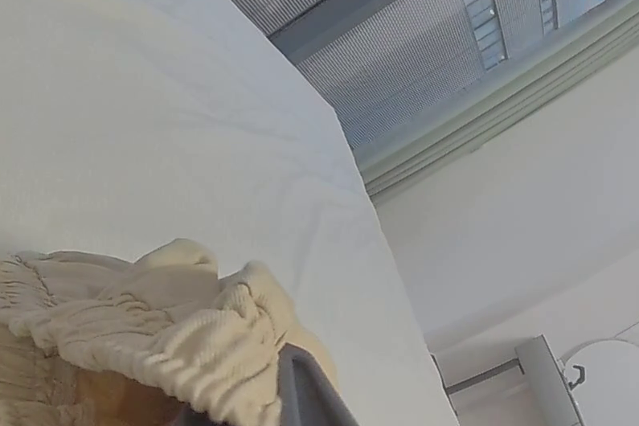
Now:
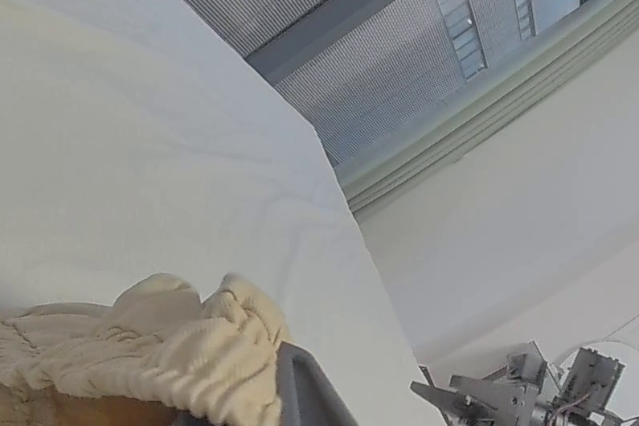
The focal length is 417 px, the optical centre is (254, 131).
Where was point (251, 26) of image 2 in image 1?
[273, 5]
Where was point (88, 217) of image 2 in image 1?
[114, 179]
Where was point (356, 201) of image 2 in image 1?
[372, 186]
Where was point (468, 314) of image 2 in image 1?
[477, 306]
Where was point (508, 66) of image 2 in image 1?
[529, 57]
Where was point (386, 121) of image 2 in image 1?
[404, 108]
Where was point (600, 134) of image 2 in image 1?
[618, 131]
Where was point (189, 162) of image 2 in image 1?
[212, 134]
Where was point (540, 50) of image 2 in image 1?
[562, 43]
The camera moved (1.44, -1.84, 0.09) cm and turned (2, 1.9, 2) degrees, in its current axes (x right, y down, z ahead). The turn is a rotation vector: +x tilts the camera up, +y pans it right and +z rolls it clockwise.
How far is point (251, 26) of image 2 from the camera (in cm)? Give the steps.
Same point in image 1: (273, 5)
Lens distortion: small
Without the rotation = (273, 5) rotated by (-2, -1.9, -2) degrees = (255, 20)
Shift in y = 20 − 26 = -6 px, too small to triangulate
Estimated depth ≈ 154.6 cm
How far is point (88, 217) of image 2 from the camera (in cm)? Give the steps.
Same point in image 1: (114, 179)
Lens distortion: too large to triangulate
Estimated depth ≈ 39.2 cm
